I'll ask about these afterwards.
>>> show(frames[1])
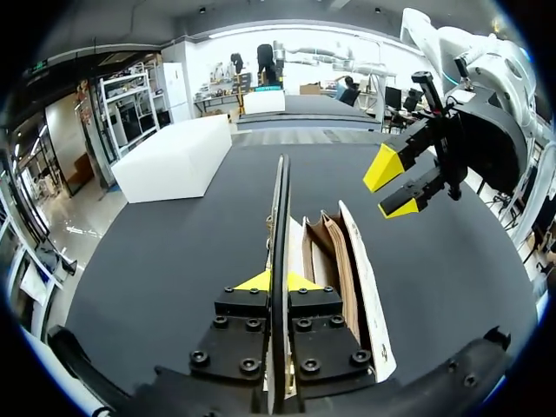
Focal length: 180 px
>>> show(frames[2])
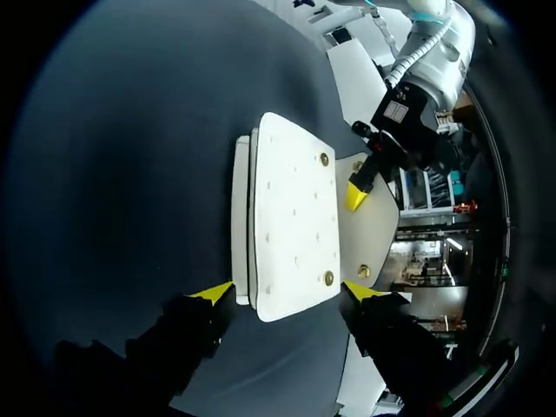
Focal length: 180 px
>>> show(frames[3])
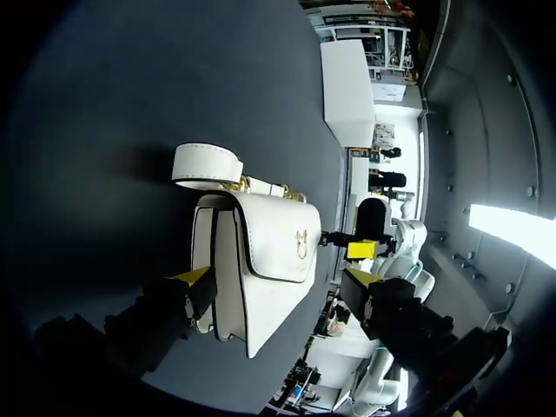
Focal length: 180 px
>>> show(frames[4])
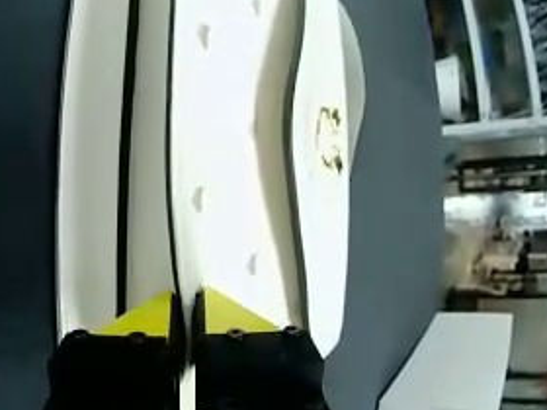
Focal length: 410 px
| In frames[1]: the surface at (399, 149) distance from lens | 12.7 cm |
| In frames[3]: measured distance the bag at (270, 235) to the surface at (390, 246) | 24.3 cm |
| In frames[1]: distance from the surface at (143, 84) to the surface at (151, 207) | 416.9 cm |
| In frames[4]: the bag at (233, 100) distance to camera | 12.4 cm |
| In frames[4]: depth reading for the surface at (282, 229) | 14.8 cm |
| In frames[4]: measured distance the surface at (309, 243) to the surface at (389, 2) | 41.9 cm |
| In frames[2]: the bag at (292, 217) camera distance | 17.3 cm |
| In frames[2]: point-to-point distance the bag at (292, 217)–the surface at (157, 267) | 13.4 cm |
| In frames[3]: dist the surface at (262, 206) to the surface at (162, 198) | 7.7 cm |
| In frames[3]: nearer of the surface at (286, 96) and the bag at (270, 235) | the bag at (270, 235) |
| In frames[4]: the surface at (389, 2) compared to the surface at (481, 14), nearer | the surface at (389, 2) |
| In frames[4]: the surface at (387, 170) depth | 41.2 cm |
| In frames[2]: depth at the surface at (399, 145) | 17.8 cm |
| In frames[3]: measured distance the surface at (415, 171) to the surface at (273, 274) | 569.5 cm |
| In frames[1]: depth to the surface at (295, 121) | 113.8 cm |
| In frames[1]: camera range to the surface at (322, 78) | 414.7 cm |
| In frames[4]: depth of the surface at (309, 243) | 15.5 cm |
